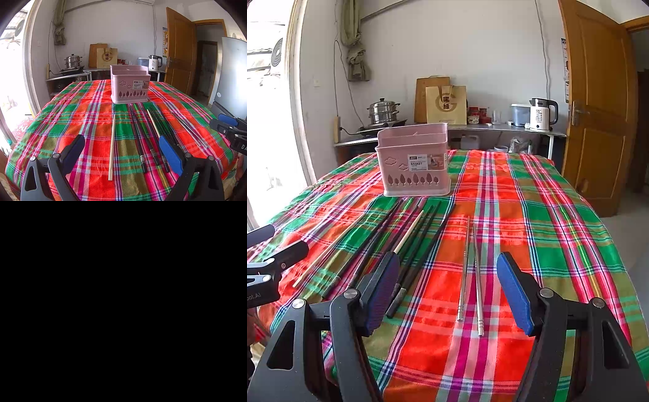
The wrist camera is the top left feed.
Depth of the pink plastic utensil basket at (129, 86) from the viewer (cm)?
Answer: 34.0 cm.
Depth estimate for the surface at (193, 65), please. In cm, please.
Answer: 135.2 cm.
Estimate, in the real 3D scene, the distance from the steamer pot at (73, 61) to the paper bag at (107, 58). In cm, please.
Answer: 52.4 cm.
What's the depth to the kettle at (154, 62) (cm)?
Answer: 120.8 cm.
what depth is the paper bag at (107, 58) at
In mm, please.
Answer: 1272 mm.
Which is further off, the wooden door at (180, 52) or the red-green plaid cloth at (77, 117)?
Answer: The wooden door.
